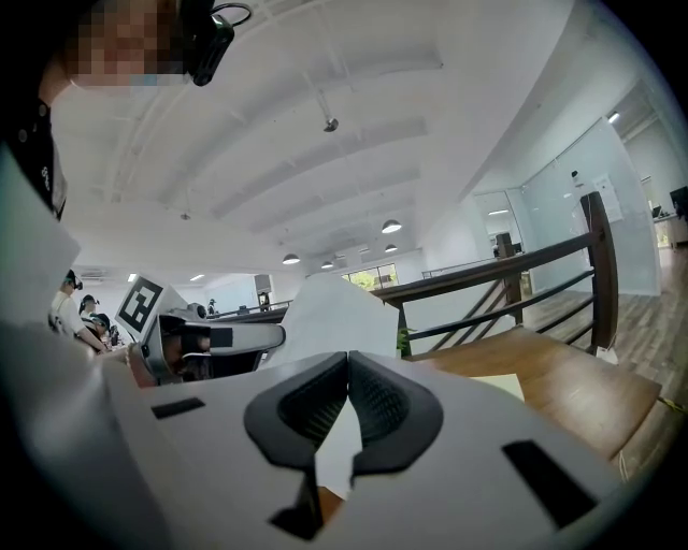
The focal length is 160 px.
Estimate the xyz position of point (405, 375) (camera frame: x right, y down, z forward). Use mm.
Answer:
(29, 51, 71)

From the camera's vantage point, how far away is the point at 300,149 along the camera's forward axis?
2.55 m

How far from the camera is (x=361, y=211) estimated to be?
4719 millimetres

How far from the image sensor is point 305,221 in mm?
4732

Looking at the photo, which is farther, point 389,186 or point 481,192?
point 389,186

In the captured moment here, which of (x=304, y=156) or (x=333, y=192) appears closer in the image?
(x=304, y=156)

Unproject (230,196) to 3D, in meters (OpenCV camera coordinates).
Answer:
(-2.700, -1.801, 3.092)

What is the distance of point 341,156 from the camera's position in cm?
288.0

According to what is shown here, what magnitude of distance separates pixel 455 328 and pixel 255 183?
13.436 feet

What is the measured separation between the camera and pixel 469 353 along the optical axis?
1.521 ft

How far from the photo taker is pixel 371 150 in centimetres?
285.0

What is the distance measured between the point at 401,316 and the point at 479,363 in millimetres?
357

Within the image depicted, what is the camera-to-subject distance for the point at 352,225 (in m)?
5.37

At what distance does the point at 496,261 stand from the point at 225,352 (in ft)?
3.01

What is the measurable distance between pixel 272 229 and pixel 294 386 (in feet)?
17.77

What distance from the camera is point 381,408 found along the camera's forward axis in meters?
0.07

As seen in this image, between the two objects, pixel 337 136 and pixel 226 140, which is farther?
pixel 337 136

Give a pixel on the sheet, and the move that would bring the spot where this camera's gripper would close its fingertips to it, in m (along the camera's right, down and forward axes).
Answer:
[334,312], offset (-0.006, -0.012, 0.063)
